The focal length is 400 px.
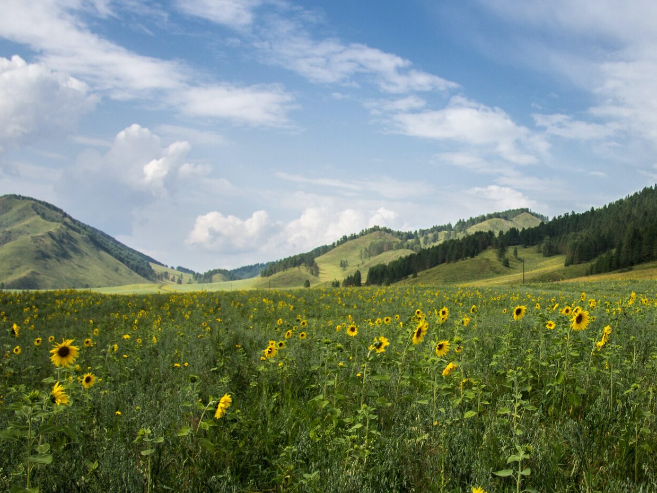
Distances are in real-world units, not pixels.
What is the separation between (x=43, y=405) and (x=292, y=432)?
1898 millimetres

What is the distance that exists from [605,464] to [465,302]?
14.0 metres

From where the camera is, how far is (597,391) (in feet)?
13.4

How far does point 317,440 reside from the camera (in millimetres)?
3202

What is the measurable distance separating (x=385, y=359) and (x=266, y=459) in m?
2.28

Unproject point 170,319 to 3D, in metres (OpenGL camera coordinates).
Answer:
(-4.88, -2.28, -12.61)

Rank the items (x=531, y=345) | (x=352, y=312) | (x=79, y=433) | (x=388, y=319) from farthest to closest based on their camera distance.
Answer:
1. (x=352, y=312)
2. (x=388, y=319)
3. (x=531, y=345)
4. (x=79, y=433)

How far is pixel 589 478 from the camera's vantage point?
2.54 meters

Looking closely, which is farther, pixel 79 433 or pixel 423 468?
pixel 79 433

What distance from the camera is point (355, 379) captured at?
12.4ft

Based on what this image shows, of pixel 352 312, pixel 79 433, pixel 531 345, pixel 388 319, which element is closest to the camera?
pixel 79 433

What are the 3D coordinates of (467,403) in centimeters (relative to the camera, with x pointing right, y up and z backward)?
(142, -160, -404)

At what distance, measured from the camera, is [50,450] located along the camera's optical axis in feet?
10.8

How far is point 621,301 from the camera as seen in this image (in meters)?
10.8

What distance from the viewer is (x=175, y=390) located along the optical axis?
5135 millimetres

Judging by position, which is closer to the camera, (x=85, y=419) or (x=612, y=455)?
(x=612, y=455)

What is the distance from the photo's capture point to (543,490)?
2.65 meters

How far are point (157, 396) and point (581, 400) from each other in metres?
4.85

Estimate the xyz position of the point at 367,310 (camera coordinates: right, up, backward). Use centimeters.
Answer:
(146, -238, -1476)

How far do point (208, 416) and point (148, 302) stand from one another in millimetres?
15638

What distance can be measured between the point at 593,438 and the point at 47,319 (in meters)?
15.6

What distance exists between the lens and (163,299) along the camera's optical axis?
62.7 ft

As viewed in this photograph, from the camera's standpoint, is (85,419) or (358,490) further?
(85,419)
